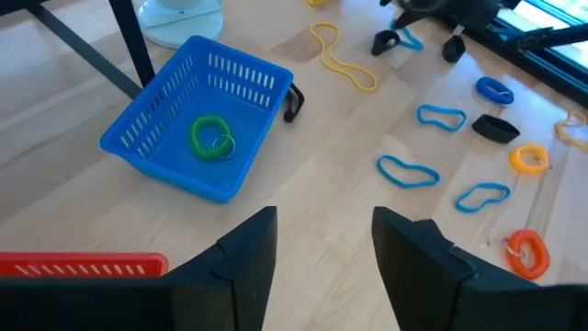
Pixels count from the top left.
* **left or right from the jaws to the blue basket at pixel (197, 129):** Left
* **fingertip approach distance the blue basket at pixel (197, 129):** 204 mm
